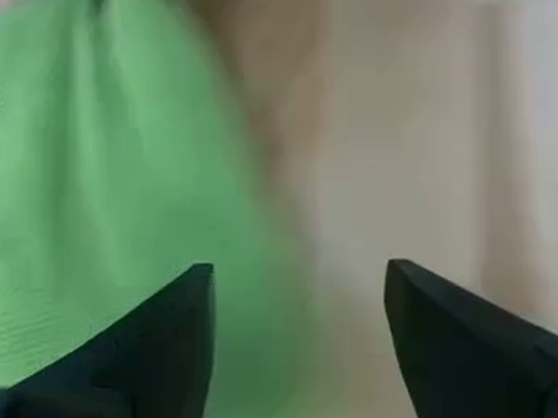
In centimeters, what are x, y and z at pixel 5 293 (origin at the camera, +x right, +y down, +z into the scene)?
(-9.6, 3.0, 18.1)

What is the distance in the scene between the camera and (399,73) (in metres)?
0.180

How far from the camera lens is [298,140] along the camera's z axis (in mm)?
185

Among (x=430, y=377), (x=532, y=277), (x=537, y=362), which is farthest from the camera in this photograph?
(x=532, y=277)

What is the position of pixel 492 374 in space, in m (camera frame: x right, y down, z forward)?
(0.027, 0.021, 0.070)

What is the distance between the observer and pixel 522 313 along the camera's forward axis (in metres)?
0.160

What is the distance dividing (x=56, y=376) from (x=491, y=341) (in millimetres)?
54

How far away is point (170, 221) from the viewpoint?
0.562ft

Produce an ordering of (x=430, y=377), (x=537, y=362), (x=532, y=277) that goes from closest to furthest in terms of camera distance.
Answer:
1. (x=537, y=362)
2. (x=430, y=377)
3. (x=532, y=277)

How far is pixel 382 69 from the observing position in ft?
0.597

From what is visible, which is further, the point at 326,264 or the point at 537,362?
the point at 326,264

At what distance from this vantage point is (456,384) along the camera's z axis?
79 millimetres

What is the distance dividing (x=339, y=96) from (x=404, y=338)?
0.348 feet

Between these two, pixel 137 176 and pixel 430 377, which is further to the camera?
pixel 137 176

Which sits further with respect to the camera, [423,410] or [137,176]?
[137,176]

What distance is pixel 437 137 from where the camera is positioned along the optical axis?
0.174m

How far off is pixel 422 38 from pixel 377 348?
0.103 meters

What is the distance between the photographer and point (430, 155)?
0.174m

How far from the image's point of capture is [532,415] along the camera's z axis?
0.062 metres

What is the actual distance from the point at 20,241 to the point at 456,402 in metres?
0.157

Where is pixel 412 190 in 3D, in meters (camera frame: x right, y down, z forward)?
(0.042, -0.006, 0.173)
